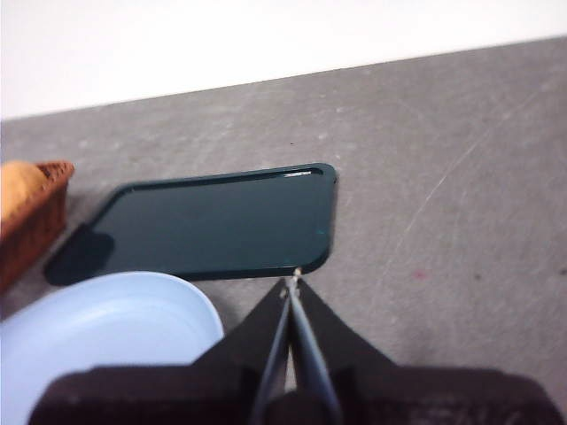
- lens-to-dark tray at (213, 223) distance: 0.38 meters
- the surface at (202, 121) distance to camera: 0.63 meters
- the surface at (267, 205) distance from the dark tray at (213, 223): 0.05 meters
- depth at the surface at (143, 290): 0.31 meters
